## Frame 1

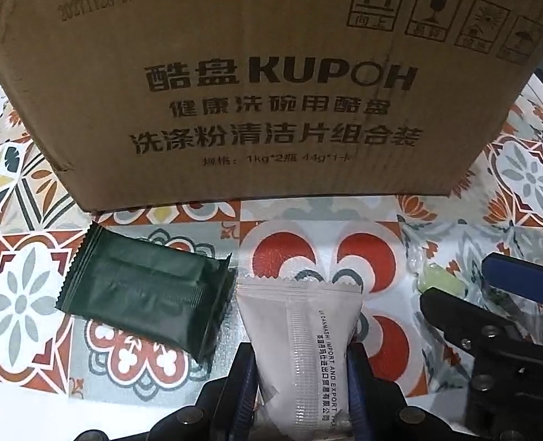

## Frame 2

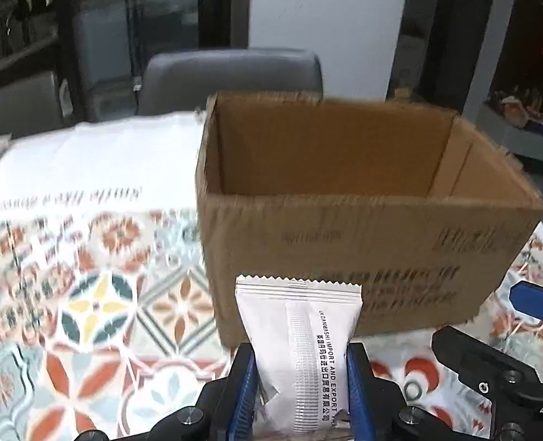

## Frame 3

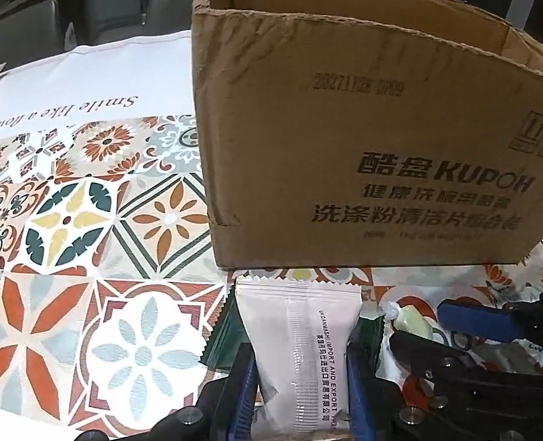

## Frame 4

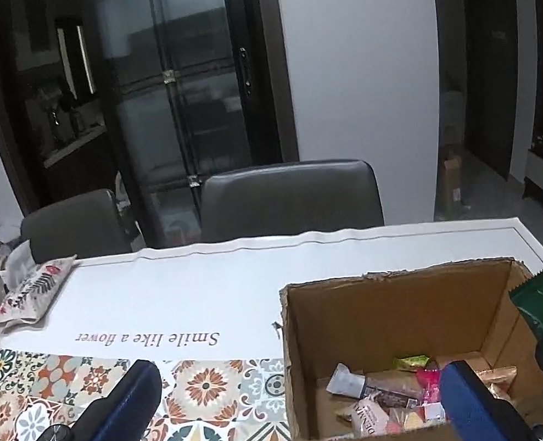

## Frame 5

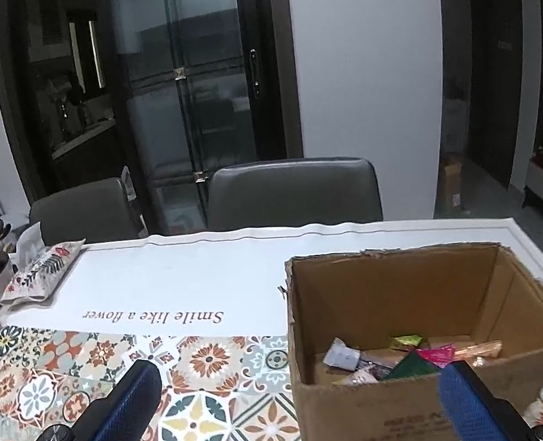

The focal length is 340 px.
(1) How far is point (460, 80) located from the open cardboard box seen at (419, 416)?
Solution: 360.0 centimeters
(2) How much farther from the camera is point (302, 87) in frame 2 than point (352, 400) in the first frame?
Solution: 55.2 centimeters
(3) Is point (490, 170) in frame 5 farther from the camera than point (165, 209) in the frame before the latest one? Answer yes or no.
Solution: yes
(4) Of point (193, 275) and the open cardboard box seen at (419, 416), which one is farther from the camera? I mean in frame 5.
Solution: point (193, 275)
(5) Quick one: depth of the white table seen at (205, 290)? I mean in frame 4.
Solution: 54.8 centimeters
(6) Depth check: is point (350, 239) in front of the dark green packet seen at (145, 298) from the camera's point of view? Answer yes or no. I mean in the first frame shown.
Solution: no
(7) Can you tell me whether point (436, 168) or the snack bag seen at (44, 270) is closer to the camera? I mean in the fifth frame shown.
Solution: the snack bag seen at (44, 270)
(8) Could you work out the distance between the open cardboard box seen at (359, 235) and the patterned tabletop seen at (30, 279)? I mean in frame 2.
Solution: 35.5 centimeters
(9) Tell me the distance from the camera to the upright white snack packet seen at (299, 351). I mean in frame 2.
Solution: 10.8 centimeters
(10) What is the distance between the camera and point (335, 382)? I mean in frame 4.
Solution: 31.3 centimeters
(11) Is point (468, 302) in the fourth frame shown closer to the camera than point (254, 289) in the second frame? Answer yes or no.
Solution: no
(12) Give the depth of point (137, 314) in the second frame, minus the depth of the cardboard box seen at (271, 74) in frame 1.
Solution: 16.6 centimeters
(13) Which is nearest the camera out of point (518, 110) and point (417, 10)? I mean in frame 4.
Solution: point (417, 10)
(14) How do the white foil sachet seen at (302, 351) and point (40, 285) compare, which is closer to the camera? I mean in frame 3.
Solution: the white foil sachet seen at (302, 351)
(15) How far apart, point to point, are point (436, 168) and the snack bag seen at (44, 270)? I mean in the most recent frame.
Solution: 145.8 centimeters
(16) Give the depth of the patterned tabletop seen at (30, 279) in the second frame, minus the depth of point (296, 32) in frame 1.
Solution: 20.8 centimeters
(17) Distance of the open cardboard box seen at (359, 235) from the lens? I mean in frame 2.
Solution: 17.9 centimeters
